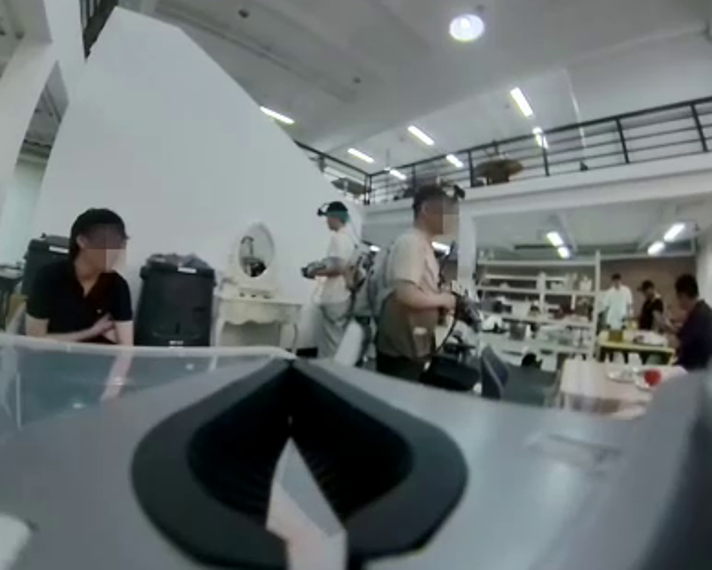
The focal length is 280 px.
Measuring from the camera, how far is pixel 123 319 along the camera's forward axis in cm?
91.4

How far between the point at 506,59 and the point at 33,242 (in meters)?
7.987

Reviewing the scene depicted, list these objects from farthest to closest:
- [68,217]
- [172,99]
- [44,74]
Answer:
[172,99], [68,217], [44,74]

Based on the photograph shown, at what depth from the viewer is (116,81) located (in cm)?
151.3

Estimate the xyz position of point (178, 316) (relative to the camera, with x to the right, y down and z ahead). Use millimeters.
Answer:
(-1267, 279, 1763)

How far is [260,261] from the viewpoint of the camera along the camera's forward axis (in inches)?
120.34

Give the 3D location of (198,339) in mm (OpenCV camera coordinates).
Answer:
(-1165, 467, 1898)

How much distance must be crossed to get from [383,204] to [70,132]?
602.2 cm

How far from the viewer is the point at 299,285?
3560mm

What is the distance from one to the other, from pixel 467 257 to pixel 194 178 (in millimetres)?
4468

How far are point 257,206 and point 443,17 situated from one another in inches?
202.36

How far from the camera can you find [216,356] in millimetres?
480

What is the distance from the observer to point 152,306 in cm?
164.6

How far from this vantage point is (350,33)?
426.4cm

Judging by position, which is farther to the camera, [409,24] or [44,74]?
[409,24]

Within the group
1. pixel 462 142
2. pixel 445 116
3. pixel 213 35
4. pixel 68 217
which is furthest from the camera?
pixel 462 142

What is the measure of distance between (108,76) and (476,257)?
603.9cm

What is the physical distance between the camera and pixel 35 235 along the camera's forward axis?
129.8cm

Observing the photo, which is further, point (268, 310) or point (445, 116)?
point (445, 116)

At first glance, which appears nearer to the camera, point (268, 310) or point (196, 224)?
point (196, 224)

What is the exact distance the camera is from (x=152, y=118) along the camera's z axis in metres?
1.879

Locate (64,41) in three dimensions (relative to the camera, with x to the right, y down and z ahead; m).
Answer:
(-1.984, -1.669, 0.739)

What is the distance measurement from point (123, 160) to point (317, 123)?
6783 millimetres
